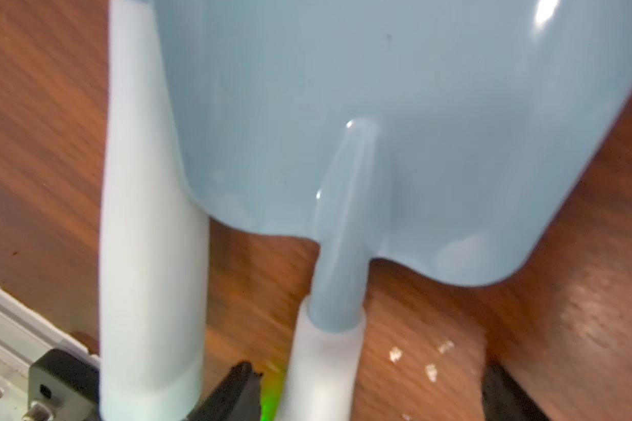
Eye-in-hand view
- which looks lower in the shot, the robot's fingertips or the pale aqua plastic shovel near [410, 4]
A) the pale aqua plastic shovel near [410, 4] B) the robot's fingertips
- B)
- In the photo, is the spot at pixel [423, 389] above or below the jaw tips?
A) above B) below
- B)
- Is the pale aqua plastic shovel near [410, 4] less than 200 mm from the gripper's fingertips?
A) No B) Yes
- B)
